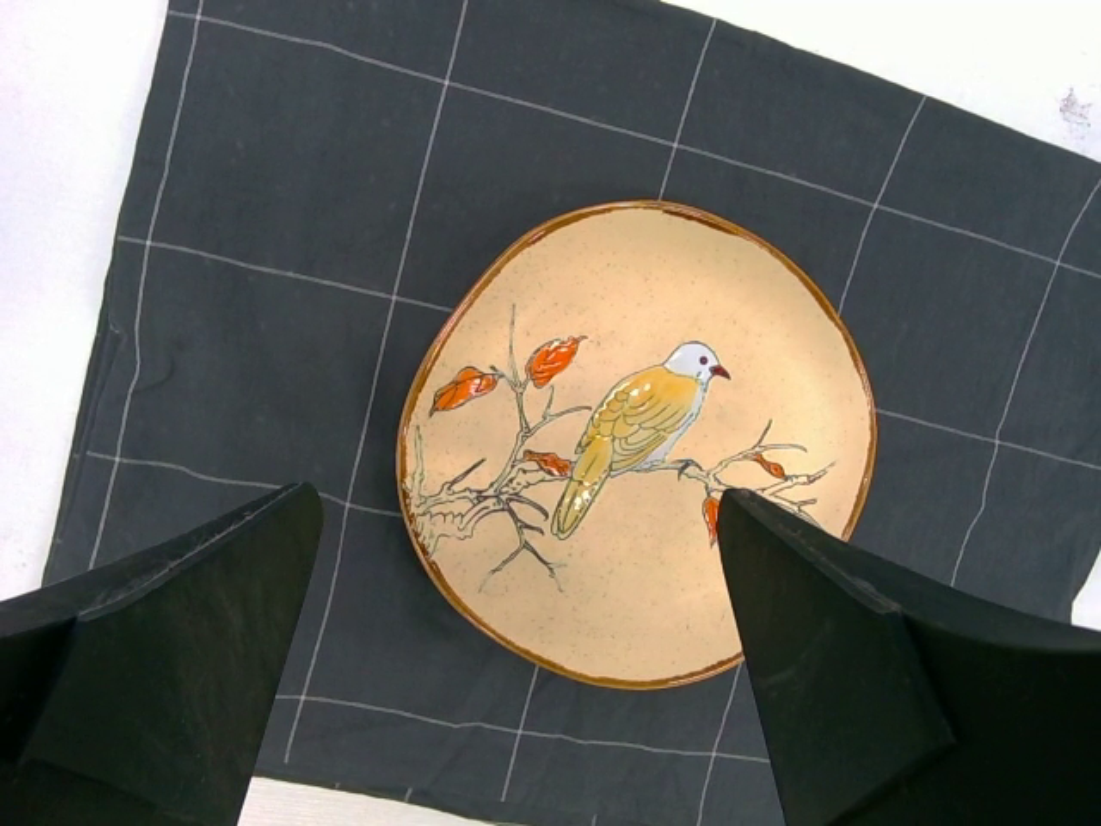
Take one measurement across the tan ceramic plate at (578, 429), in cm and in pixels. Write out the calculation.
Real size ≈ 19.4 cm
Edges: (476, 623), (789, 261)
Apparent size = sqrt((789 - 476)^2 + (623 - 261)^2) = 479 px
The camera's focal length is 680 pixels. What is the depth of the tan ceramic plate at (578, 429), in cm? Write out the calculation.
Distance from the camera = focal length * real size / apparent size = 680 * 19.4 / 479 = 27.5 cm
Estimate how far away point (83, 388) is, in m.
0.27
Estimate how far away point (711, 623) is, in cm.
29.6
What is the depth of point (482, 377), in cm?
27.6
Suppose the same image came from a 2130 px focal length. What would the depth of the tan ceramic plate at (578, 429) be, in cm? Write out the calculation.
Distance from the camera = focal length * real size / apparent size = 2130 * 19.4 / 479 = 86.3 cm
